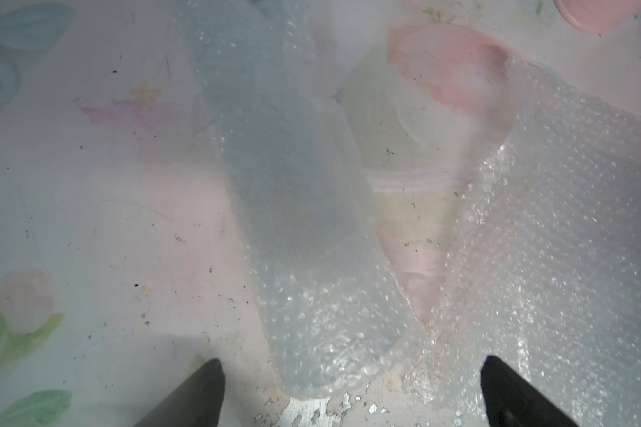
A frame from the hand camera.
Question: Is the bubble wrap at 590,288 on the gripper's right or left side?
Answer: right

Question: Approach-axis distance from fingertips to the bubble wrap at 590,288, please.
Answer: 5.2 in

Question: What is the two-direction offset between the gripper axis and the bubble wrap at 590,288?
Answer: 9.0 in right / 3.5 in down

